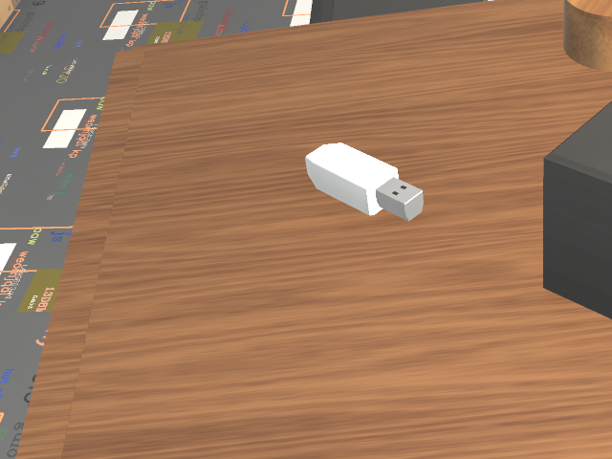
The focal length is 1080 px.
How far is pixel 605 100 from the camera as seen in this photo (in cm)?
35.4

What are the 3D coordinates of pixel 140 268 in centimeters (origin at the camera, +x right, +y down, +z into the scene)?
(-4.9, 1.1, 31.7)

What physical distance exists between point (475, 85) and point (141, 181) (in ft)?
0.391

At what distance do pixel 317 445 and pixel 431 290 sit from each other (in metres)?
0.060

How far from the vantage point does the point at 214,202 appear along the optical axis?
0.338 m

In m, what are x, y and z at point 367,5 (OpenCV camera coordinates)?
(0.037, -0.133, 0.638)

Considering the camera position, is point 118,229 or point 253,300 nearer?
point 253,300

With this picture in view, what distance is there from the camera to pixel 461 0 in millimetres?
860

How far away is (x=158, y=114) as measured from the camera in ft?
1.263

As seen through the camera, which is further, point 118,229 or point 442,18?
point 442,18

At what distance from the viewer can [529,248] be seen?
0.988ft

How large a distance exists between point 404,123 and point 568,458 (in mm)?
147

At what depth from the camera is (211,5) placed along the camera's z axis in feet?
3.453

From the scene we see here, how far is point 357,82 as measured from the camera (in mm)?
384

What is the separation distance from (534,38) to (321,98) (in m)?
0.082

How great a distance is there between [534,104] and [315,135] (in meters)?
0.073

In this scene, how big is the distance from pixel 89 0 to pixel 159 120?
76.2 centimetres

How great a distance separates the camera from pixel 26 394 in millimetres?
662

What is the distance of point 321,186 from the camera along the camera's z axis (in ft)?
1.091

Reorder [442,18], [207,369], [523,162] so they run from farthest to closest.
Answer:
[442,18] → [523,162] → [207,369]

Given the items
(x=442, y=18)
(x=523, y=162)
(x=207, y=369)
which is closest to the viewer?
(x=207, y=369)

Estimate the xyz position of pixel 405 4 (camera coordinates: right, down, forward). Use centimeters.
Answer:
(6.6, -14.9, 71.2)
